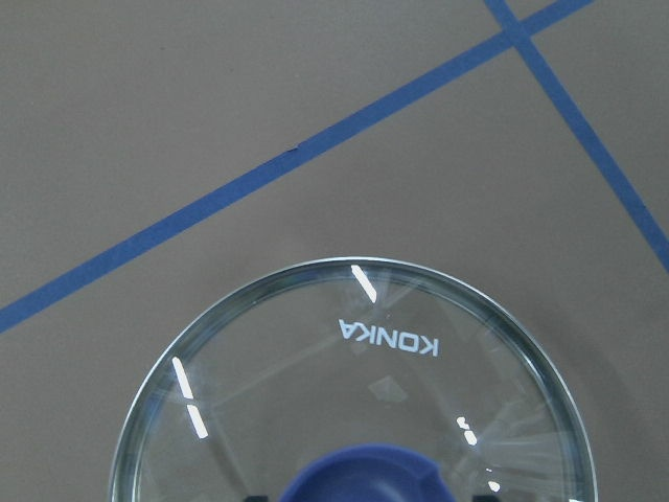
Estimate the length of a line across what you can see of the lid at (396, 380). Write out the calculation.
Actual size ≈ 17.0 cm
Edge pixels: (145, 380), (561, 380)
Apparent size = 561 − 145 = 416 px
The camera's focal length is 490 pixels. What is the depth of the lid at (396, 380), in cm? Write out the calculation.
Depth = focal length × actual size / apparent size = 490 × 17.0 / 416 = 20.0 cm
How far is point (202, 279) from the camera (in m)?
0.235
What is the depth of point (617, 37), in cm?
26.1
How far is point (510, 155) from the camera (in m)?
0.250
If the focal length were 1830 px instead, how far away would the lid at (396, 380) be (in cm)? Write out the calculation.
Depth = focal length × actual size / apparent size = 1830 × 17.0 / 416 = 74.8 cm
